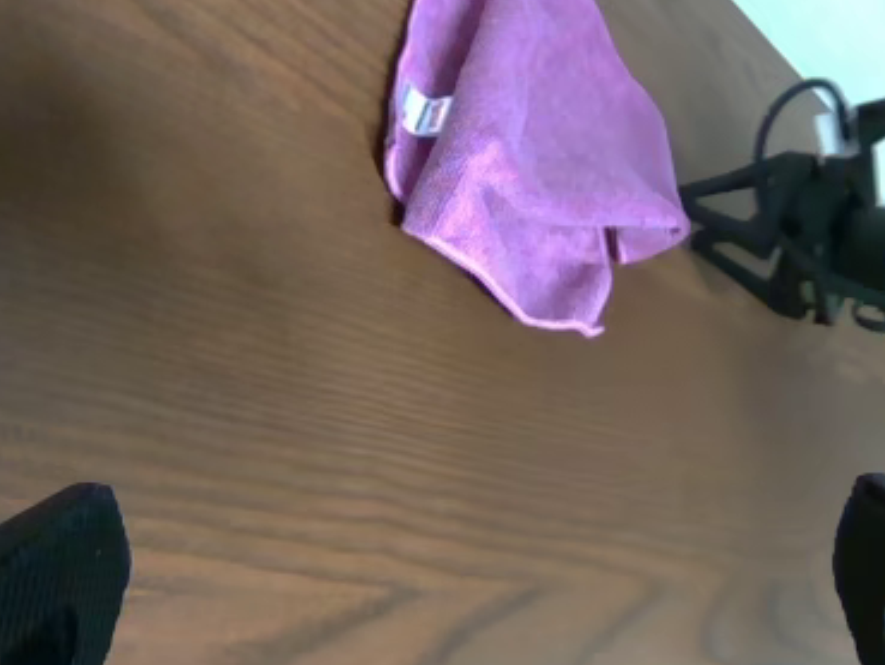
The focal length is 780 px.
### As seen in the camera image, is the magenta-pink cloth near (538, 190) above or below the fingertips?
The magenta-pink cloth near (538, 190) appears above the fingertips in the camera image.

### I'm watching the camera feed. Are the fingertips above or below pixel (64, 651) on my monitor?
The fingertips appear above pixel (64, 651) in the camera image.

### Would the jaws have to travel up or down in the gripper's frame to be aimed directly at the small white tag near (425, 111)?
For pointing at the small white tag near (425, 111), the required vertical shift in gripper coordinates is down.

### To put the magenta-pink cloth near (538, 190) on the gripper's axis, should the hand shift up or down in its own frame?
In the gripper's own frame, pointing straight at the magenta-pink cloth near (538, 190) requires the gripper to move down.

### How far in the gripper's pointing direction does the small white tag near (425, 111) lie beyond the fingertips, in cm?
The small white tag near (425, 111) is 28.3 centimeters ahead.

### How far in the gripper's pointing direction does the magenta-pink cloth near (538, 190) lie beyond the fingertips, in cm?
The magenta-pink cloth near (538, 190) is 27.4 centimeters ahead.

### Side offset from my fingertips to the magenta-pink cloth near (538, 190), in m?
0.034 meters right.

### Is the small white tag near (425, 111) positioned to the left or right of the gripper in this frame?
Left.

